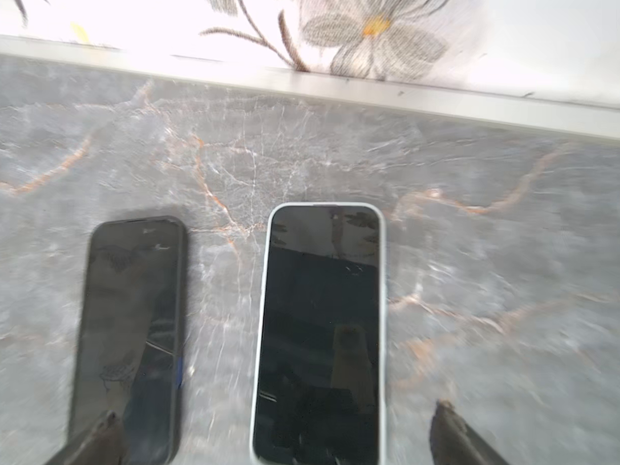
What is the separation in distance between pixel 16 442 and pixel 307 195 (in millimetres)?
254

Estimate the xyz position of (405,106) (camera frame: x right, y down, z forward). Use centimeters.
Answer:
(6.9, -8.7, 26.6)

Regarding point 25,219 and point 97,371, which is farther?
point 25,219

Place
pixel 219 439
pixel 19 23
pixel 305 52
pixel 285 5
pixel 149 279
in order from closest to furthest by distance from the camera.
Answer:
1. pixel 219 439
2. pixel 149 279
3. pixel 285 5
4. pixel 305 52
5. pixel 19 23

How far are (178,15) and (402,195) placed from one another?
0.23 metres

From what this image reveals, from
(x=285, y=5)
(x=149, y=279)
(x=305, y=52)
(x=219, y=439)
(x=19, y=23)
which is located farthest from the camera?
(x=19, y=23)

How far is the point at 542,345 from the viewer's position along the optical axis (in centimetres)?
20.4

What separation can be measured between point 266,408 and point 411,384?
0.08m

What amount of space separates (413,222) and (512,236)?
0.06 meters

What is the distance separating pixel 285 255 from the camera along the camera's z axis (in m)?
0.22

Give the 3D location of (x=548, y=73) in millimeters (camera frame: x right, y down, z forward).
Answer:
(160, -101, 254)

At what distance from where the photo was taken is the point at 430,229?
0.23m

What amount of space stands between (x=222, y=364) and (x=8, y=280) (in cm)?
18.9

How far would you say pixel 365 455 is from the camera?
187 millimetres

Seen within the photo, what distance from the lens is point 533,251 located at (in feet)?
0.72

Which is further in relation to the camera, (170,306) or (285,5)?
(285,5)

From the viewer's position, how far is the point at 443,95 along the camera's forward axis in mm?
271

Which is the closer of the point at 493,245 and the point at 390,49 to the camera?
the point at 493,245

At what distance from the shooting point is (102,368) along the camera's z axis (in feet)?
0.69

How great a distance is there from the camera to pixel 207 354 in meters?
0.22

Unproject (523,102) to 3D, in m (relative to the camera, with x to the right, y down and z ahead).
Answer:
(0.149, -0.086, 0.262)

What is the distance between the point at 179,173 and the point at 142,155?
39 millimetres

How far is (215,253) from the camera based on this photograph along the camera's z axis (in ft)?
0.78
